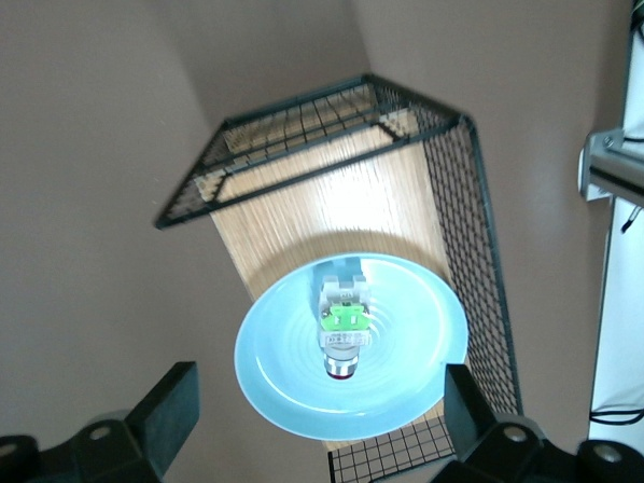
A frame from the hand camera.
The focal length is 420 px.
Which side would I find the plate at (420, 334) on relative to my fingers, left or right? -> Right.
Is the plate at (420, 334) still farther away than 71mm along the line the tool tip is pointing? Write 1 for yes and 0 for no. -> 1
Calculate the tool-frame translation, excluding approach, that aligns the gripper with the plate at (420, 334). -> 69mm right, 40mm down.
